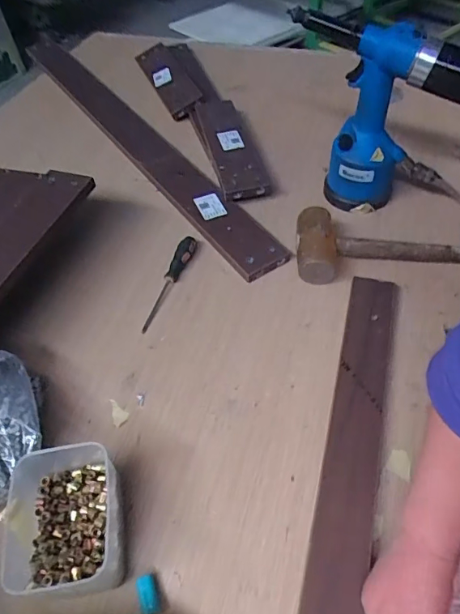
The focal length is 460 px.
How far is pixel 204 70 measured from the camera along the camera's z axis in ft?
3.623

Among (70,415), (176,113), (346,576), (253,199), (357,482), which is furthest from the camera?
(176,113)

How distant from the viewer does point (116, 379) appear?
0.615 meters

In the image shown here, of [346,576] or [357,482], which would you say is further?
[357,482]

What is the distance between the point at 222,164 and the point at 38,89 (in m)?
0.567

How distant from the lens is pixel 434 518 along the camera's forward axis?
391 millimetres

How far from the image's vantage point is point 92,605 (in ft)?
1.501

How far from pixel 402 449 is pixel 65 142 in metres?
0.877

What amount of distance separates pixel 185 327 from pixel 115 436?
0.182 metres

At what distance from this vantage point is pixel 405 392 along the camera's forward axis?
574 millimetres

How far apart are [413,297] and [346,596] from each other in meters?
0.406

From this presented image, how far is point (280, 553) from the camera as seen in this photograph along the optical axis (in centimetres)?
47.7

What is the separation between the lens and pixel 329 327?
0.637 m

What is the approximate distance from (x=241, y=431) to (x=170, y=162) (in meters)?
0.554

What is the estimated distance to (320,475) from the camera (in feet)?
1.688

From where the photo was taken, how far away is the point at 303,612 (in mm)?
436

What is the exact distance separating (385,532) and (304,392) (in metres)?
0.177

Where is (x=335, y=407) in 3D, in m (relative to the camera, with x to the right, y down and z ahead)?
(0.129, 0.122, 0.559)

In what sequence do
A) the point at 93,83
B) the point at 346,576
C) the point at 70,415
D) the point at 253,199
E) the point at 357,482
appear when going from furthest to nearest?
1. the point at 93,83
2. the point at 253,199
3. the point at 70,415
4. the point at 357,482
5. the point at 346,576

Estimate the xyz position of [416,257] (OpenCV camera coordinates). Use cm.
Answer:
(28.9, -7.6, 70.8)

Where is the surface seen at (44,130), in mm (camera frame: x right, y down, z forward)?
(-411, -393, 1014)

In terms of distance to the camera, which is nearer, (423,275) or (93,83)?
(423,275)

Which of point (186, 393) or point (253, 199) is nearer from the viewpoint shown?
point (186, 393)
